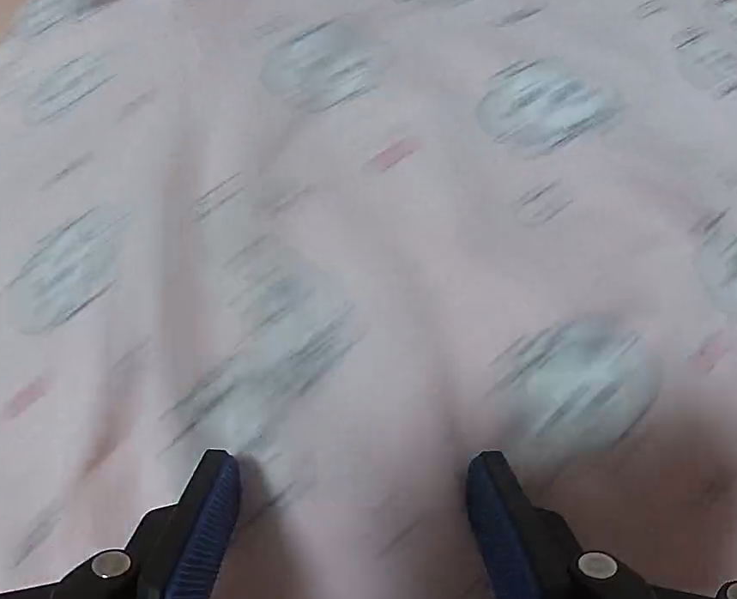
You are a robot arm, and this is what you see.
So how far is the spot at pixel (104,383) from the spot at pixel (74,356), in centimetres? My estimate is 1.7 centimetres.
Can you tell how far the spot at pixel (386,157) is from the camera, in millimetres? 160 millimetres.
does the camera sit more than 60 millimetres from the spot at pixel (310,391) Yes.
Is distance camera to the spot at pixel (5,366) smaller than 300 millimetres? Yes.
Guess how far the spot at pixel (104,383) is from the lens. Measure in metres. 0.140 metres from the camera.
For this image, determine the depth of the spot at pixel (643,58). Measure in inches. Estimated at 6.7 inches.
